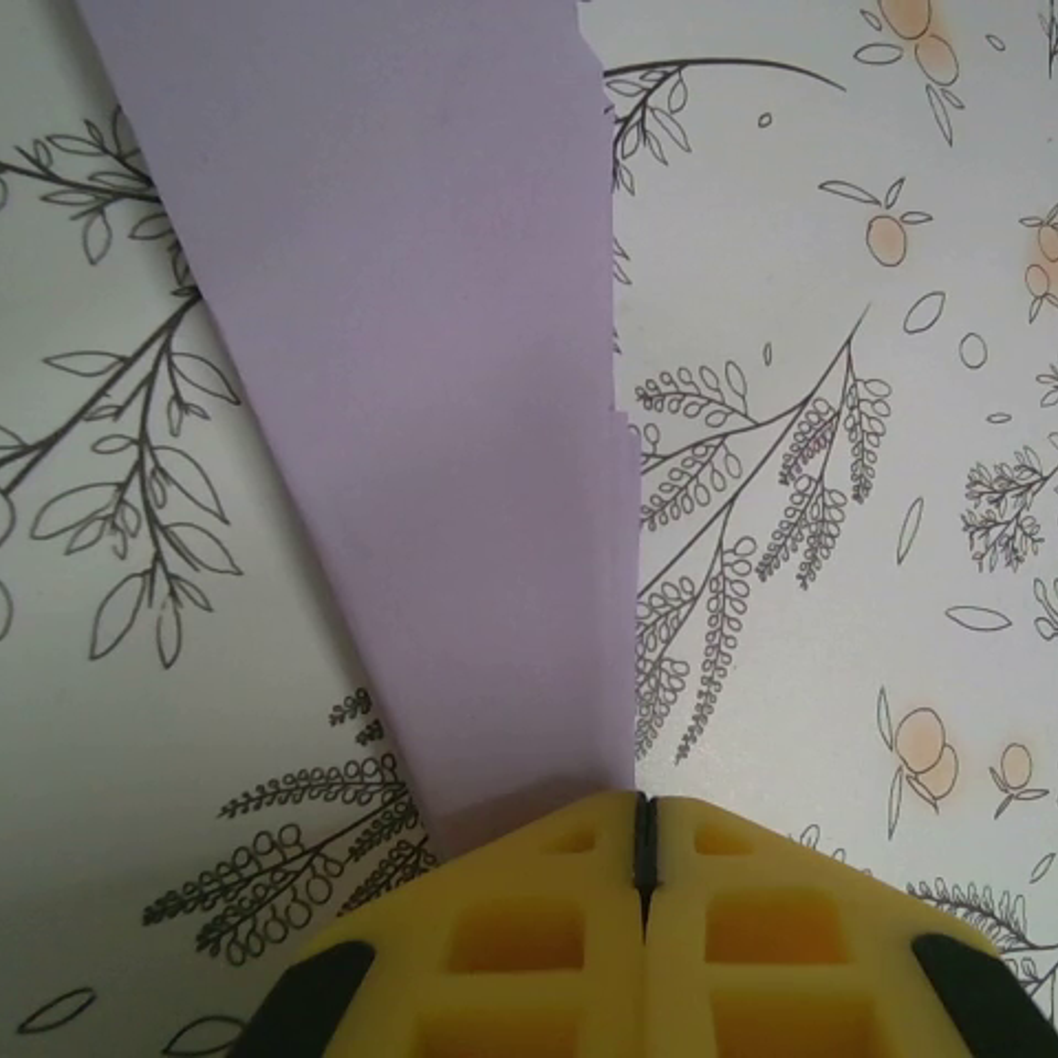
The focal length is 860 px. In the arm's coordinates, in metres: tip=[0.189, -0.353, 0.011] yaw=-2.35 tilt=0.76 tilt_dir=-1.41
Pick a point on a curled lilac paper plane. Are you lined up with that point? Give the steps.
Curled lilac paper plane: at (380, 170)
Spot straight below the gripper: (624, 838)
Error right in the picture ≈ -0.031 m
Error up in the picture ≈ 0.068 m
Picture right, in the arm's axes = (cos(yaw), sin(yaw)) = (cos(-2.35), sin(-2.35)) = (-0.703, -0.711)
Picture up, in the arm's axes = (-sin(yaw), cos(yaw)) = (0.711, -0.703)
Move = error right · picture right + error up · picture up = -0.031 · (-0.703, -0.711) + 0.068 · (0.711, -0.703) = (0.070, -0.026) m
New position = tip + move = (0.189, -0.353) + (0.070, -0.026) = (0.259, -0.379) m
Distance to move = √(0.070² + (-0.026)²) = 0.075 m
Lined up (within 0.02 m)? 0.075 ≥ 0.02, so no
